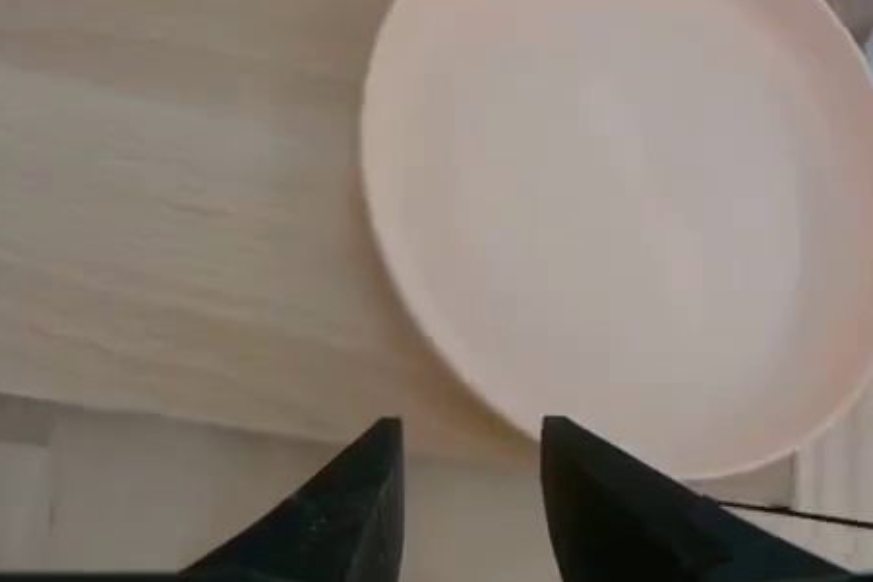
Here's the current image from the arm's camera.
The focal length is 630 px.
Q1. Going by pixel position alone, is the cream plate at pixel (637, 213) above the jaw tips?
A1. yes

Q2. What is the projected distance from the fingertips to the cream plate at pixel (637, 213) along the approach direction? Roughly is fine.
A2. approximately 11 centimetres

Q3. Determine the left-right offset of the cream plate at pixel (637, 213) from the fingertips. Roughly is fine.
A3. 6 centimetres right

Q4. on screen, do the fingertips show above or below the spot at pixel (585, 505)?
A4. above

